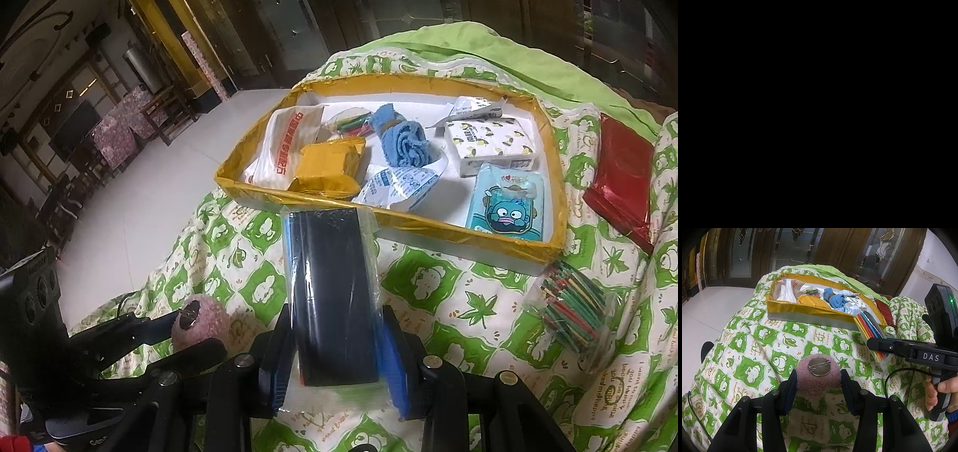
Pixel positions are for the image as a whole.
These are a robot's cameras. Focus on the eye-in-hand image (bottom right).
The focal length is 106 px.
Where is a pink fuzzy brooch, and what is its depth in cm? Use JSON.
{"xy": [818, 379], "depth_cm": 9.8}
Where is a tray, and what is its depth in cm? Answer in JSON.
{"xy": [802, 311], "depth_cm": 17.8}
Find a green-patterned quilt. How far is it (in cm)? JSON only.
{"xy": [751, 352], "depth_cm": 13.2}
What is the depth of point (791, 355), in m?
0.157
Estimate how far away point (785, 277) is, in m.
0.267
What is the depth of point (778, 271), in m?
0.318
